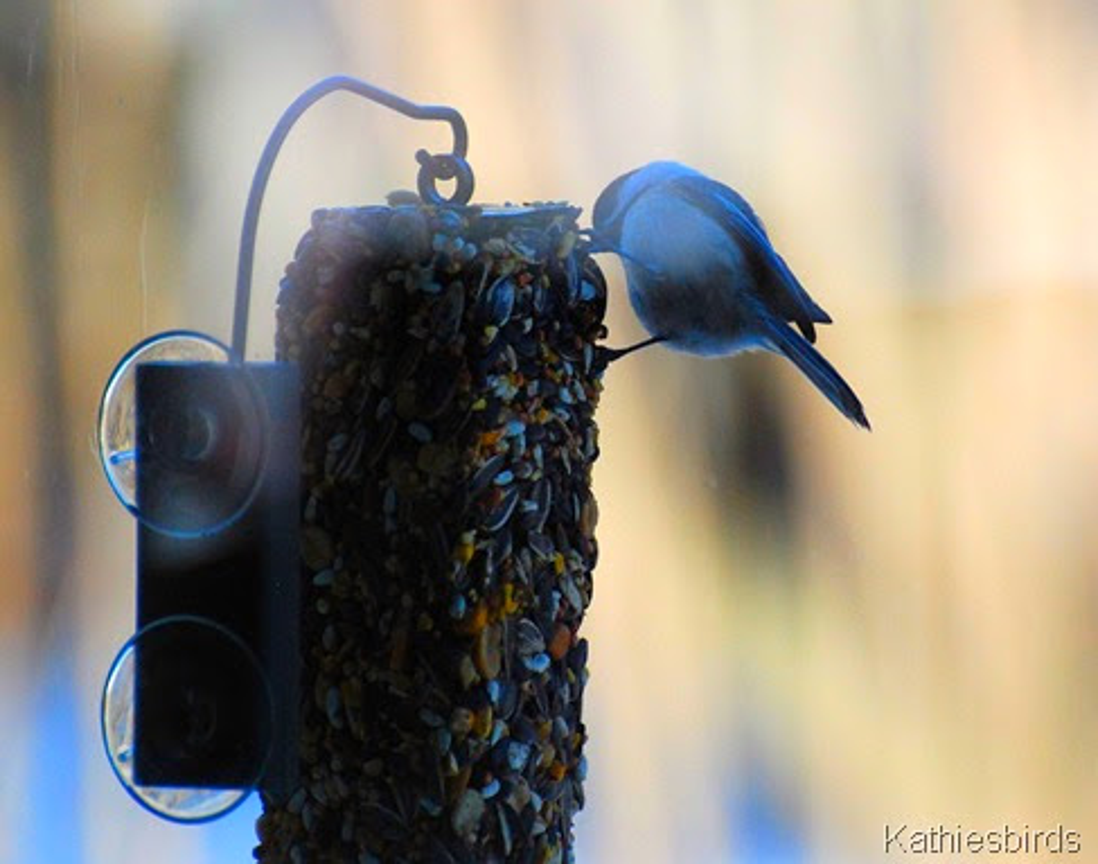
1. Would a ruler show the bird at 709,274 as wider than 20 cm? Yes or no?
no
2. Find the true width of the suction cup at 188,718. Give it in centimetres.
6 cm
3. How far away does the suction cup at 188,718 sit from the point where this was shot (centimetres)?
67 cm
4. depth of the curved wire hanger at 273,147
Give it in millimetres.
710 mm
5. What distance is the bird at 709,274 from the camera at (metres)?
0.78 m
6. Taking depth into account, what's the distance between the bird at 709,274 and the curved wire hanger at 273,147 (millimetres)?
153 mm
